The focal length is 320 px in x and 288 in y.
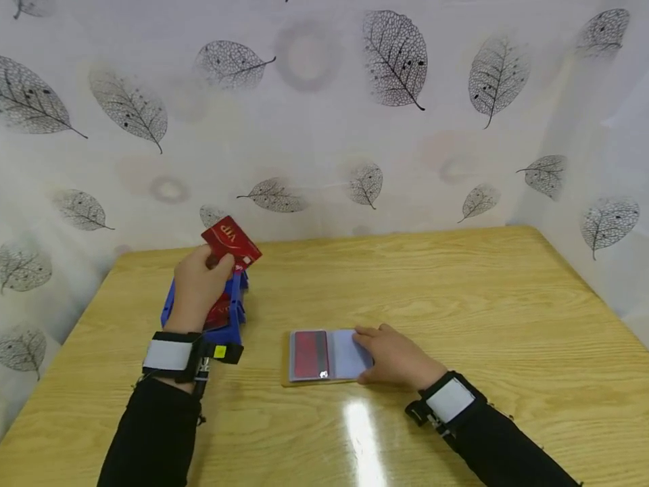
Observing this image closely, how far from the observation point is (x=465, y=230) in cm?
76.3

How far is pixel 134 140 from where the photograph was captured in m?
0.55

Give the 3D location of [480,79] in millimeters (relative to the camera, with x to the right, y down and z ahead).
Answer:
(249, -290, 509)

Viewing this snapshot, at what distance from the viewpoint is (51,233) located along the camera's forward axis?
0.61m

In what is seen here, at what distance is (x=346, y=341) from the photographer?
0.55 metres

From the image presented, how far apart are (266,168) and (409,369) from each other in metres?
0.45

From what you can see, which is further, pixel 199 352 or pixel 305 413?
pixel 305 413

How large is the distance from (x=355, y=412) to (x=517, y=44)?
25.61 inches

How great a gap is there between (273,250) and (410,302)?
0.33 meters

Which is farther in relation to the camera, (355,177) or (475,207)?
(475,207)

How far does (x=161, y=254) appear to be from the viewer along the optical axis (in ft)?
2.40

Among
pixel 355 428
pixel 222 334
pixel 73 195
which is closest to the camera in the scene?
pixel 355 428

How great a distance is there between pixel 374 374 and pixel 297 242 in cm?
38.9

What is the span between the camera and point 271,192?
0.66 meters

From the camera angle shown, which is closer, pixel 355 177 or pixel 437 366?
pixel 437 366

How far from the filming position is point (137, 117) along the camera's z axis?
519 millimetres

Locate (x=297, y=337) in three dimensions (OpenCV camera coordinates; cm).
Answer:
(-4.6, 18.0, 55.0)

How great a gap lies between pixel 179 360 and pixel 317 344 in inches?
9.45

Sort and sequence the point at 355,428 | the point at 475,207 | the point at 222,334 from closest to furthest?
the point at 355,428 → the point at 222,334 → the point at 475,207

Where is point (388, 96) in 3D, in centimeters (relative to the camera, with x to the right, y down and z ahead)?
(10.5, -26.7, 52.2)

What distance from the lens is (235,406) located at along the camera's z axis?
476mm

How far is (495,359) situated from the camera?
0.51m

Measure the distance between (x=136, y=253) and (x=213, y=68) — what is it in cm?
48.6
